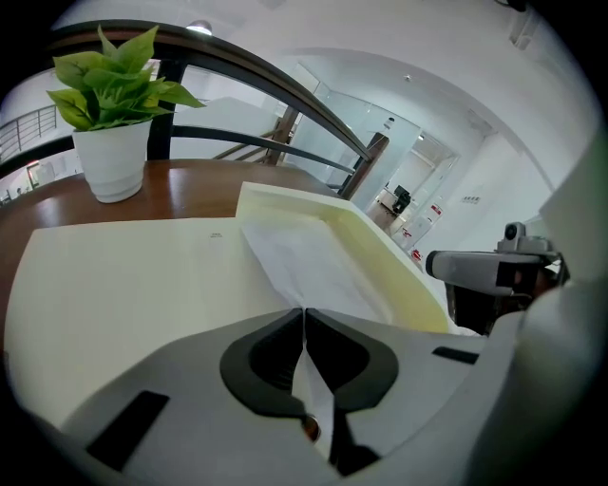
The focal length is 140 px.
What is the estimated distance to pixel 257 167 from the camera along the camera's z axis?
1.243ft

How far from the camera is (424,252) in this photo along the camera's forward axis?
1857mm

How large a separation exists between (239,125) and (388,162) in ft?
9.590

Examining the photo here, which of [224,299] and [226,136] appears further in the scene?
[226,136]

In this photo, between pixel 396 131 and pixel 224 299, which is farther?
pixel 396 131

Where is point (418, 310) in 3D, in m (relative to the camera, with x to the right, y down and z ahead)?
(0.167, 0.101, 0.162)

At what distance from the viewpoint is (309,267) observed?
0.593 feet

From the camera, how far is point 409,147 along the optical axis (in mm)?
2286

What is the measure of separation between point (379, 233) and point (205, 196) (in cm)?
29.0

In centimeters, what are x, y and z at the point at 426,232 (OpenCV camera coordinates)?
(213.0, -15.4, 203.2)

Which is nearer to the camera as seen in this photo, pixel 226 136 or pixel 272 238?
pixel 272 238

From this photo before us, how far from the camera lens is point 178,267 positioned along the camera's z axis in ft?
0.349

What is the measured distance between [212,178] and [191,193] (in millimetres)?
69

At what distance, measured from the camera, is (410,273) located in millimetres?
179

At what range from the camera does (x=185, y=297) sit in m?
0.094

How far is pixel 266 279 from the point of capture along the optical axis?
144mm

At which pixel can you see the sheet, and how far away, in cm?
[304,262], 18.3 cm

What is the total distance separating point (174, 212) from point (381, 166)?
11.802ft
